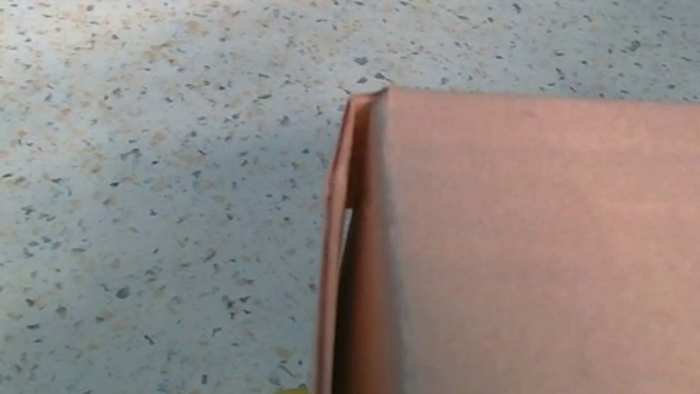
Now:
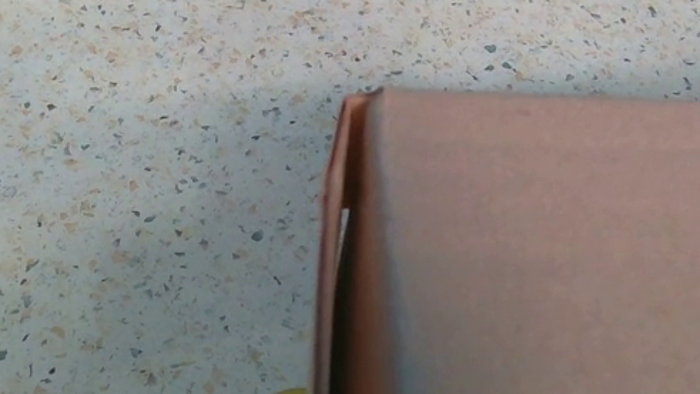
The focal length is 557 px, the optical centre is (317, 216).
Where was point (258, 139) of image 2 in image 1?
[118, 185]
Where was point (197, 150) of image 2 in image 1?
[48, 207]
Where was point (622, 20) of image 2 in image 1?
[489, 19]
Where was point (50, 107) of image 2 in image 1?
out of view
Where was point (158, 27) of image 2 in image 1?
out of view
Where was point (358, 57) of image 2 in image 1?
[222, 86]
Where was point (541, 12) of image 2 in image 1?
[408, 19]
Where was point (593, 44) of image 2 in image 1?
[464, 46]
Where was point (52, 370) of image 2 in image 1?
out of view
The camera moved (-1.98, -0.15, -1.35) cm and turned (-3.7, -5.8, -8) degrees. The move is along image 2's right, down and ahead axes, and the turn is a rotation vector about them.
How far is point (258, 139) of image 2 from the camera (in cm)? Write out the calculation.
In image 1: (118, 185)
Lens distortion: small
With the camera's turn undone = (118, 185) rotated by (3.7, 5.8, 8) degrees = (187, 127)
Parallax in x = 187 − 258 = -71 px
Pixels from centre = 187 − 317 = -130 px
Depth = (focal length × move right − pixels from centre × move ahead) ÷ parallax = (557 × (-1.98) − (-130) × (-1.35)) ÷ (-71) = (-1102.86 − 175.5) ÷ (-71) = -1278.36 ÷ (-71) = 18.0 cm
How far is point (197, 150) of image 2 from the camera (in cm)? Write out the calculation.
In image 1: (48, 207)
Lens distortion: small
With the camera's turn undone = (48, 207) rotated by (3.7, 5.8, 8) degrees = (119, 140)
Parallax in x = 119 − 197 = -78 px
Pixels from centre = 119 − 317 = -198 px
Depth = (focal length × move right − pixels from centre × move ahead) ÷ parallax = (557 × (-1.98) − (-198) × (-1.35)) ÷ (-78) = (-1102.86 − 267.3) ÷ (-78) = -1370.16 ÷ (-78) = 17.6 cm
